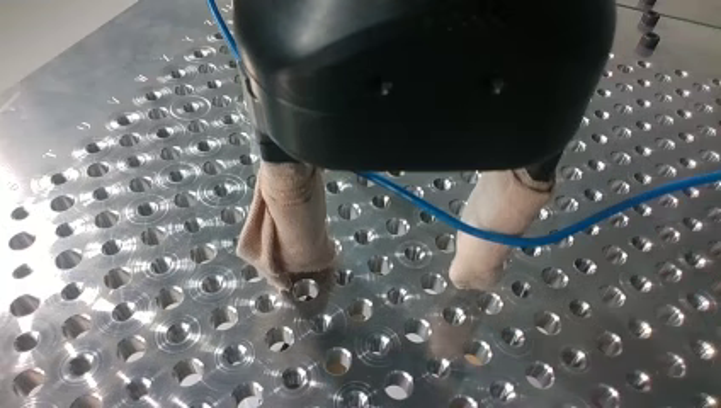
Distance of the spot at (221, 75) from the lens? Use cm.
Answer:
25.7
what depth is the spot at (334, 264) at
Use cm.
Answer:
18.6
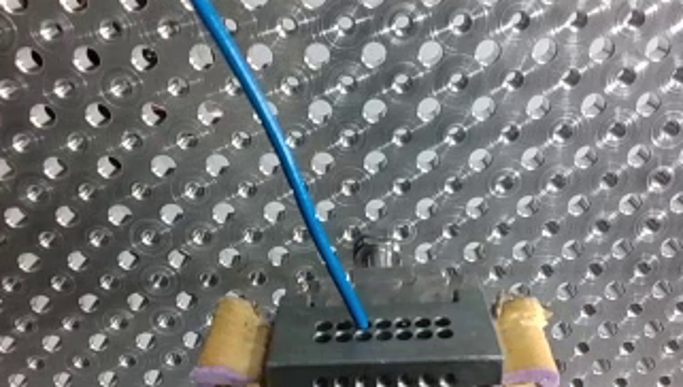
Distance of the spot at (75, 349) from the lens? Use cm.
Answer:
26.7
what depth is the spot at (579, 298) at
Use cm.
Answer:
25.5
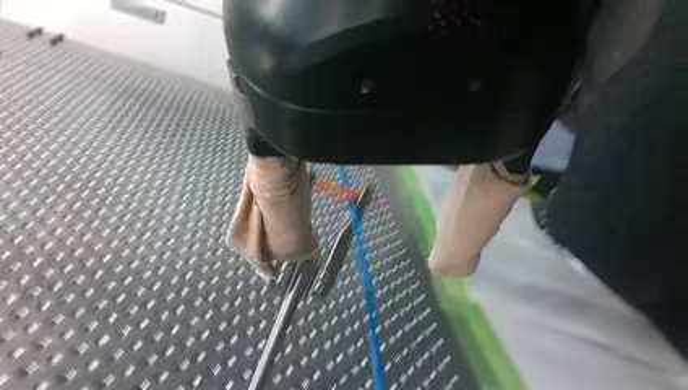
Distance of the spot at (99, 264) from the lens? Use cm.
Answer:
36.9
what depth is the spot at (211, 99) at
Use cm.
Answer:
77.4
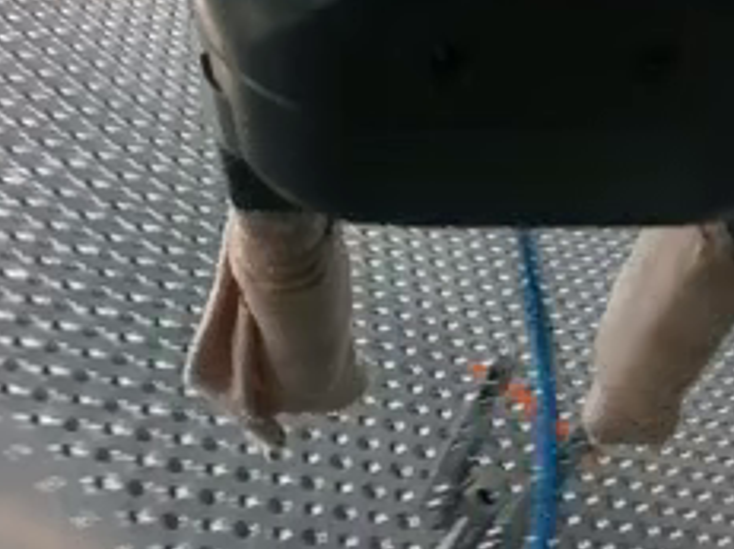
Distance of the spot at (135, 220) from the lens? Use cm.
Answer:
52.6
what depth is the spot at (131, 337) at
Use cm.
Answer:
45.9
